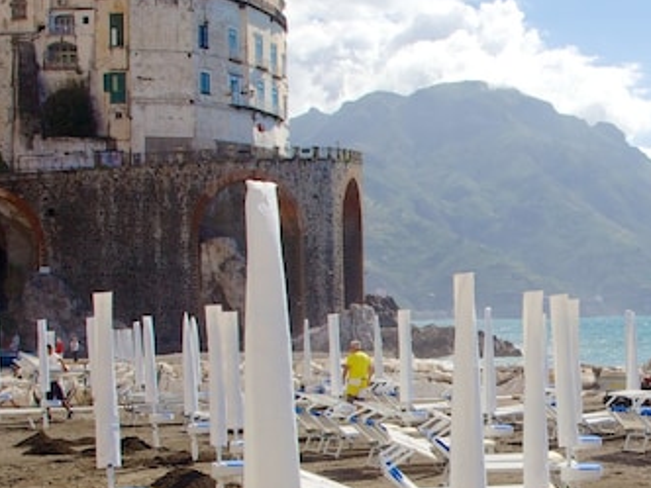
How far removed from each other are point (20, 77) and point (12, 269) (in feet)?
23.5

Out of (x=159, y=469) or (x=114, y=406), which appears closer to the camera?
(x=114, y=406)

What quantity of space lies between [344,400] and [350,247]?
27973 mm

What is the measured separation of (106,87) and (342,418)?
33309 mm

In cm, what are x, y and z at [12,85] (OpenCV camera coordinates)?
(-1123, -576, 4755)

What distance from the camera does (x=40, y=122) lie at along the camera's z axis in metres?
47.5

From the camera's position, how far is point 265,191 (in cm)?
352

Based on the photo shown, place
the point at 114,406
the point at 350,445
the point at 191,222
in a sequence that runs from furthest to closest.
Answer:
the point at 191,222 → the point at 350,445 → the point at 114,406

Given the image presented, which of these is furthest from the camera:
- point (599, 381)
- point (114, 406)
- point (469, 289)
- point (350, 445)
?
point (599, 381)

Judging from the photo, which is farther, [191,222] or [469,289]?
[191,222]

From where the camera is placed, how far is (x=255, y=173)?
42.2 meters

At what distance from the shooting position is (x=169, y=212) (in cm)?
4126

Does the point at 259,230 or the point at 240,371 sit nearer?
the point at 259,230

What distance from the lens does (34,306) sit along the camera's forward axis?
135 feet

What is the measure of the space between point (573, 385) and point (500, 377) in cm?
1828

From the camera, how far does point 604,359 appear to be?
254 ft

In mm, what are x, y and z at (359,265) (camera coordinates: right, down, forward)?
(1381, 841, 45446)

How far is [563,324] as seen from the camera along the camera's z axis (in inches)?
389

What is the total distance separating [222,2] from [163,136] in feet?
18.9

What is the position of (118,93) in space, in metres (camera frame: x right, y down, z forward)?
(-7.34, -5.47, 46.53)

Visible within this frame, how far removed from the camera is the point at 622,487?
1183cm

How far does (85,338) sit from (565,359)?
3166 cm

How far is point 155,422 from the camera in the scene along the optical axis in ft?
59.8
